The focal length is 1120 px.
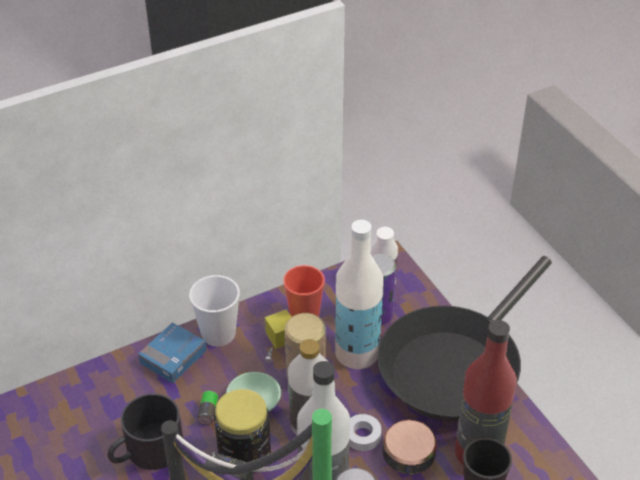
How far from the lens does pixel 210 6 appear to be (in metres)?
3.21

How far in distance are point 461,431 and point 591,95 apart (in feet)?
8.02

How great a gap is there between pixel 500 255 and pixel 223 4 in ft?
3.61

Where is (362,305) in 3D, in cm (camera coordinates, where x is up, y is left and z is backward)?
(-10.6, -6.8, -180.7)

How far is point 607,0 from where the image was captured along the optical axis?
436.1 centimetres

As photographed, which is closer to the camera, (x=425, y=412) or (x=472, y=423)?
(x=472, y=423)

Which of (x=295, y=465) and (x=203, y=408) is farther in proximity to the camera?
(x=203, y=408)

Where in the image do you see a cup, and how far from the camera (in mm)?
(304,289), 1992 mm

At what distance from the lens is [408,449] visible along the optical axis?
5.770 ft

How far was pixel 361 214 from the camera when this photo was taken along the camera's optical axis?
11.452ft

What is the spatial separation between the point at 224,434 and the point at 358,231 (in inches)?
14.59

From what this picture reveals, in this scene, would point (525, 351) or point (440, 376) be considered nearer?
point (440, 376)

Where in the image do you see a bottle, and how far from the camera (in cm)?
(358, 303), 180.4 cm

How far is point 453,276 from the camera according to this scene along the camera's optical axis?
3299 mm

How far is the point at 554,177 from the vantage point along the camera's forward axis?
127.55 inches

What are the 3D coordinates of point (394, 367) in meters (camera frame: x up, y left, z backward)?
(-0.218, -0.127, -1.916)

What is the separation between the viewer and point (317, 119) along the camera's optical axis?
7.139ft

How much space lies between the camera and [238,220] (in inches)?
88.46

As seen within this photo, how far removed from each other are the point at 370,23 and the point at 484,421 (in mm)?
2793
